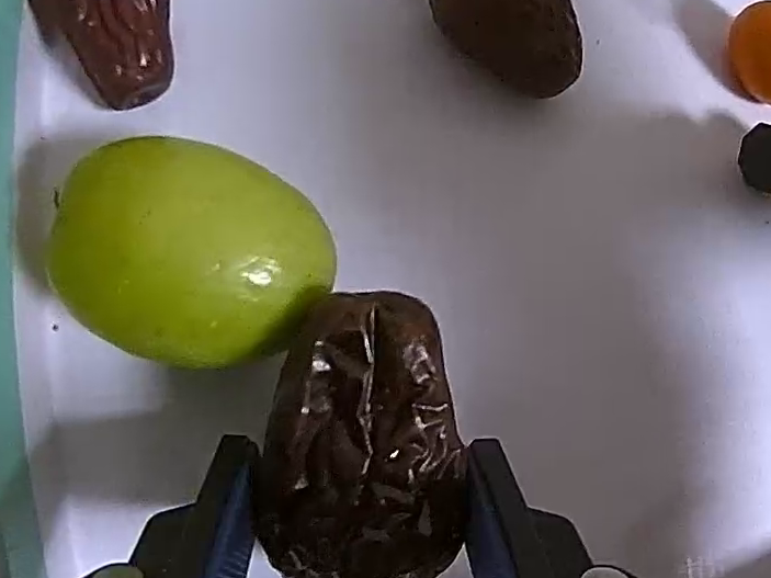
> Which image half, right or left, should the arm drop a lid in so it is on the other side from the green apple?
Right.
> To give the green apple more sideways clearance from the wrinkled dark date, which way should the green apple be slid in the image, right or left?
Left.
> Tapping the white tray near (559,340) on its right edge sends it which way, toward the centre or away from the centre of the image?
Toward the centre.
